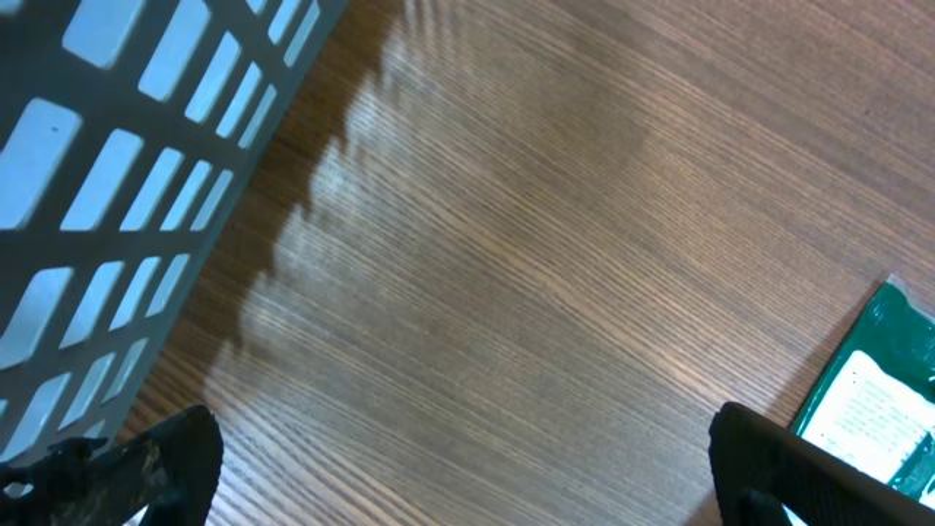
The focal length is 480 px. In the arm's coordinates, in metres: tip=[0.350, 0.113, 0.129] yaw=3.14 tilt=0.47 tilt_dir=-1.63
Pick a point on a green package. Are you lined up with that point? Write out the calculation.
Green package: pixel (865, 418)
Going straight down, the gripper lands at: (457, 335)
Error right in the image ≈ 0.216 m
Error up in the image ≈ -0.043 m
Image right, in the arm's axes = (cos(yaw), sin(yaw)) = (cos(3.14), sin(3.14)) = (-1.000, 0.002)
Image up, in the arm's axes = (-sin(yaw), cos(yaw)) = (-0.002, -1.000)
Move = error right × image right + error up × image up = 0.216 × (-1.000, 0.002) + (-0.043) × (-0.002, -1.000) = (-0.216, 0.043) m
New position = tip + move = (0.350, 0.113) + (-0.216, 0.043) = (0.134, 0.156) m
Distance to move = √((-0.216)² + 0.043²) = 0.220 m
Lined up (within 0.02 m)? 0.220 ≥ 0.02, so no
